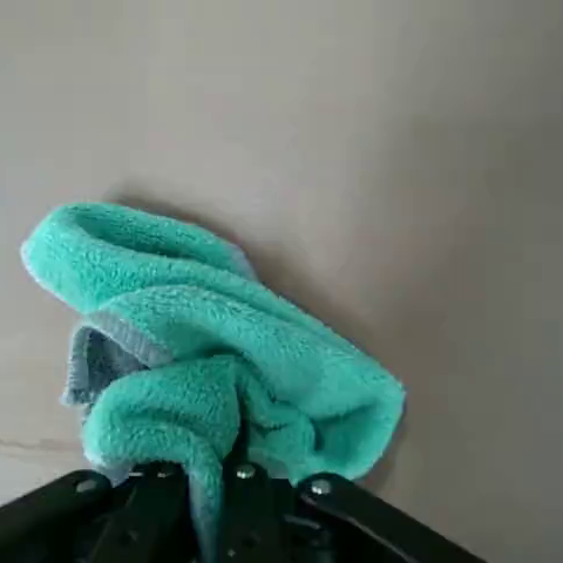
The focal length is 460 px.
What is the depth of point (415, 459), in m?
0.16
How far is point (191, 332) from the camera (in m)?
0.13
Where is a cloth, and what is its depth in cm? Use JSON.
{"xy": [188, 352], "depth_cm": 13.1}
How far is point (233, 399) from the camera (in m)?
0.13
